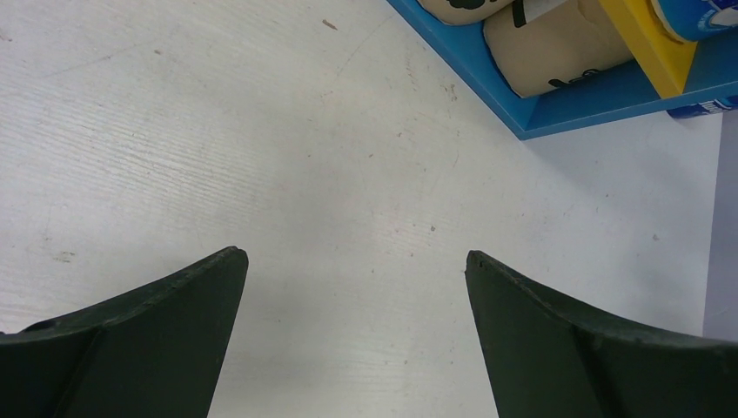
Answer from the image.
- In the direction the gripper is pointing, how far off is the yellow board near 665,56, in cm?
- 16.1cm
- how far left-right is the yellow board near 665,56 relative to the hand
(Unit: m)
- 0.203m to the right
